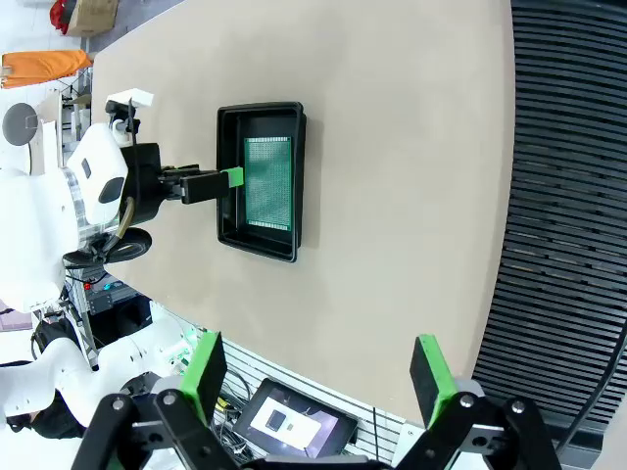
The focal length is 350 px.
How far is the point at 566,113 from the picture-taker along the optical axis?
0.227 m

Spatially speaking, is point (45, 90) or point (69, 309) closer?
point (69, 309)

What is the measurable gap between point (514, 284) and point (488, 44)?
0.229 meters

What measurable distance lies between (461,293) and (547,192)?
5.43 inches

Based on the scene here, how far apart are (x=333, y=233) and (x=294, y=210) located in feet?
0.178

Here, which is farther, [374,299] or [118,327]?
[118,327]

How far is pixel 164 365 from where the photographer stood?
2.831 feet

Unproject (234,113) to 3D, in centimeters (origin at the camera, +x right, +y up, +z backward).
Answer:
(-10.2, 17.4, -42.8)

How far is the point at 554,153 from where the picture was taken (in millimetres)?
241

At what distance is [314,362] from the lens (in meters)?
0.481

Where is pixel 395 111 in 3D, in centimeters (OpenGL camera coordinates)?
(8.4, 13.8, -33.5)

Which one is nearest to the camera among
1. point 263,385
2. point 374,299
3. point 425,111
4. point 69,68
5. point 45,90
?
point 425,111

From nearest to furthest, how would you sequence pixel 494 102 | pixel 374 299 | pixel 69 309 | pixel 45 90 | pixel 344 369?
pixel 494 102, pixel 374 299, pixel 344 369, pixel 69 309, pixel 45 90

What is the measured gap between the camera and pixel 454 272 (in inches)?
13.42

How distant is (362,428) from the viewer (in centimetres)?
64.0

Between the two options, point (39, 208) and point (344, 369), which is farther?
point (344, 369)

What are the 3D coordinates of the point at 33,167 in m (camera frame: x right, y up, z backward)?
(-1.825, 0.510, -1.732)

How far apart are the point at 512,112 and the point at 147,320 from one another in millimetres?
2689

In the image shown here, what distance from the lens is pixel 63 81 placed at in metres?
2.436

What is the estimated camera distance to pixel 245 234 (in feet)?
1.604

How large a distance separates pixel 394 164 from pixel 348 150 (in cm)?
5.7

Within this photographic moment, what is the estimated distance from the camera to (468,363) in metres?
0.351

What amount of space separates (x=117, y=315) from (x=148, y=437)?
2974 mm
